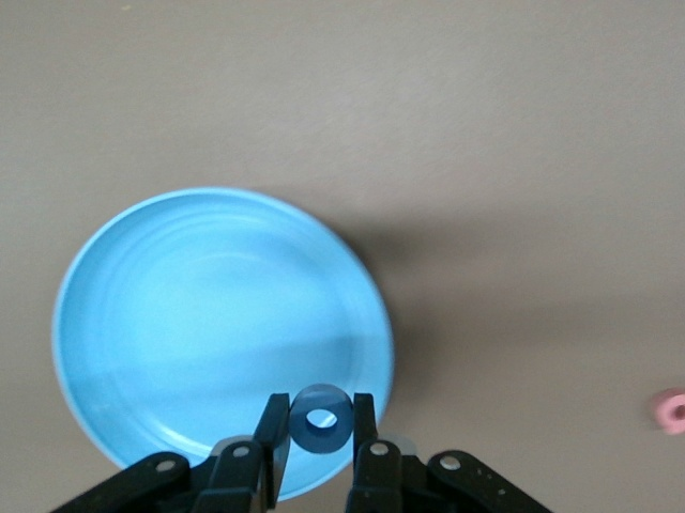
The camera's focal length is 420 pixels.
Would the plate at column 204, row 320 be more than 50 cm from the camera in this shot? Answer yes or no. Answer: No
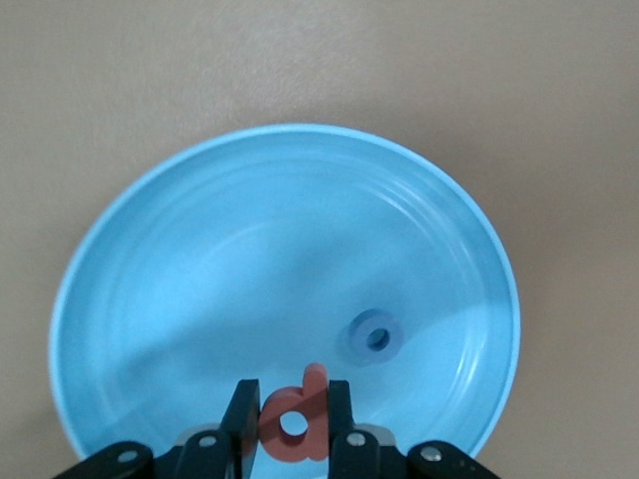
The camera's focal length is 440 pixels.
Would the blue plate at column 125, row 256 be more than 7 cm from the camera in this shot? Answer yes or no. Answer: Yes
